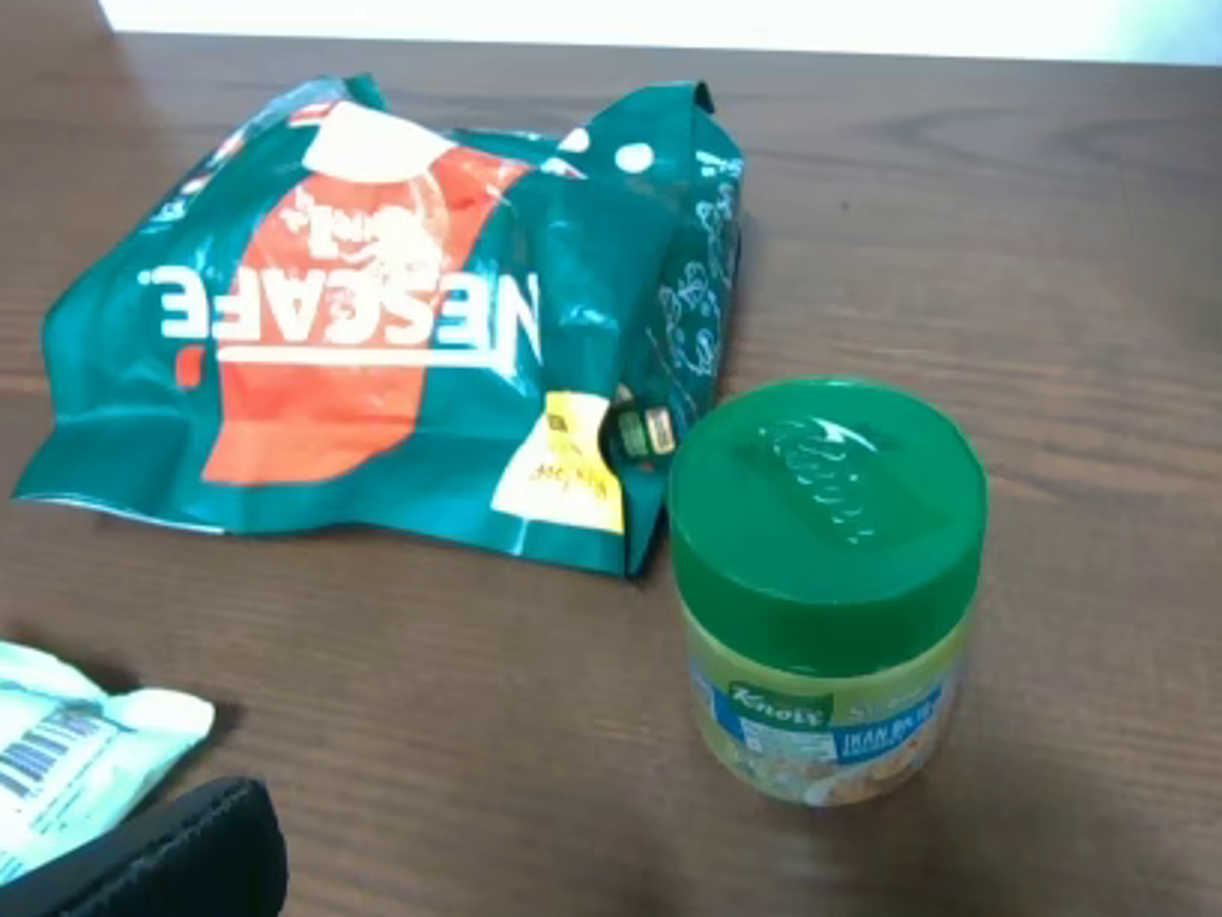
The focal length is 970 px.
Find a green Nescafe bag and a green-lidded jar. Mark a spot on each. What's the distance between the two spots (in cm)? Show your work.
Green Nescafe bag: at (389, 339), depth ≈ 29.1 cm
Green-lidded jar: at (829, 473), depth ≈ 20.0 cm
Difference in the image plane ≈ 13.1 cm
Depth difference = 29.1 - 20.0 = 9.1 cm
Distance = √(difference in the image plane² + depth difference²) = √(13.1² + 9.1²) = 16.0 cm
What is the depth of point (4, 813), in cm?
21.3
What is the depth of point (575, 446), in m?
0.276
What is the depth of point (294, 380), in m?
0.294
